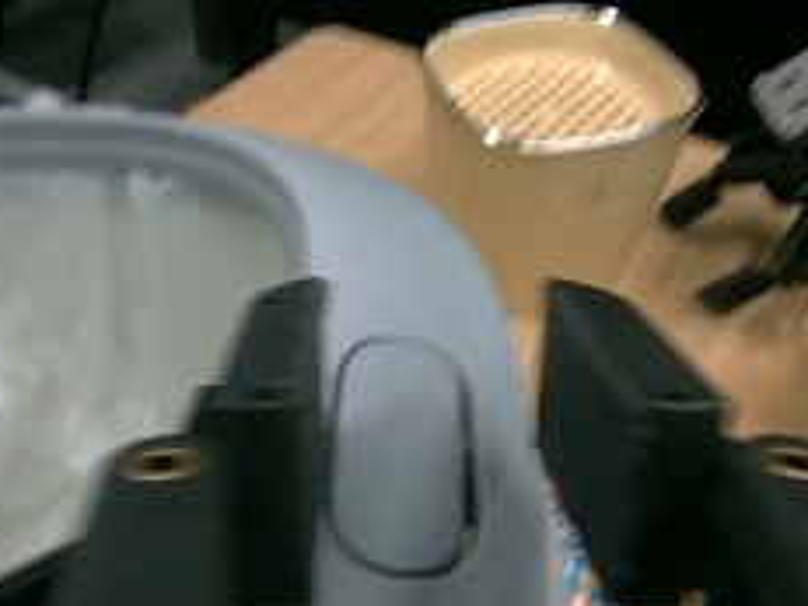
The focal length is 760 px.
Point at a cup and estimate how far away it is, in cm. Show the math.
Pixel: (564, 99)
Edge pixels: (429, 157), (673, 164)
Apparent size = sqrt((673 - 429)^2 + (164 - 157)^2) = 244 px
True size: about 13.4 cm
Depth = focal length * true size / apparent size = 760 * 13.4 / 244 = 41.7 cm
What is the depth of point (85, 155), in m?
0.177
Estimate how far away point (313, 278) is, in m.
0.128
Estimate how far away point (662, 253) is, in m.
0.519
